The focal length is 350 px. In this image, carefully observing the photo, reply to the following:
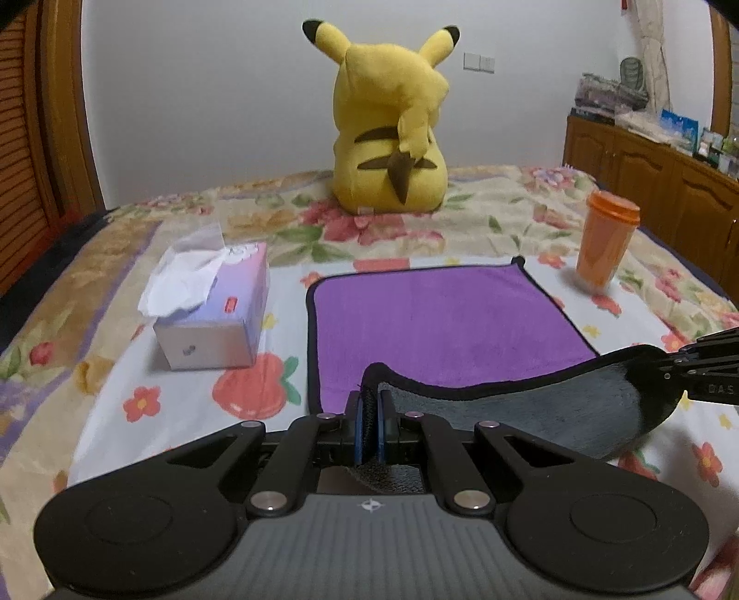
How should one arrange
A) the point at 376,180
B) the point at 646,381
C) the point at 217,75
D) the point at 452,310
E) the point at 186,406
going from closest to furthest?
the point at 646,381, the point at 186,406, the point at 452,310, the point at 376,180, the point at 217,75

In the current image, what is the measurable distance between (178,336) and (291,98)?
1.451 metres

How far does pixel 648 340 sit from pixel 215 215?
0.812m

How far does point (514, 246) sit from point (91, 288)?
710 mm

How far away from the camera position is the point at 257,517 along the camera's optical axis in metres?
0.055

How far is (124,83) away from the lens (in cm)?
100.3

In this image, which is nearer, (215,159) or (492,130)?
(215,159)

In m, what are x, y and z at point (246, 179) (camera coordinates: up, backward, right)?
(0.677, -1.482, -0.614)

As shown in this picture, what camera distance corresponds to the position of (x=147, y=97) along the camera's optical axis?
3.594ft

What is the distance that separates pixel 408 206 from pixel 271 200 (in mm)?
326

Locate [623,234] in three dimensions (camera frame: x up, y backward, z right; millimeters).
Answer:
(109, -344, 320)

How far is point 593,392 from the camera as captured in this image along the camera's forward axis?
0.717 feet

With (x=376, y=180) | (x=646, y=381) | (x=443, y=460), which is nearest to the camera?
(x=443, y=460)

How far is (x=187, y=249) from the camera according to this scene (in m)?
0.325

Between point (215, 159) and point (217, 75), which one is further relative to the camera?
point (215, 159)

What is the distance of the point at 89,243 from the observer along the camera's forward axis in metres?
0.504

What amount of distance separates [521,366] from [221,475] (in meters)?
0.291

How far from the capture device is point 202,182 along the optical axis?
1444 millimetres

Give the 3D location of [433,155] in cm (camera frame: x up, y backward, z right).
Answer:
(32.5, -62.1, 11.9)

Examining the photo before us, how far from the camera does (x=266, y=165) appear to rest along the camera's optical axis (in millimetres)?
1463

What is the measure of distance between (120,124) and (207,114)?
0.487m

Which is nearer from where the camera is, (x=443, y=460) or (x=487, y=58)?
(x=443, y=460)

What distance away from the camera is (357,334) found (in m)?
0.334
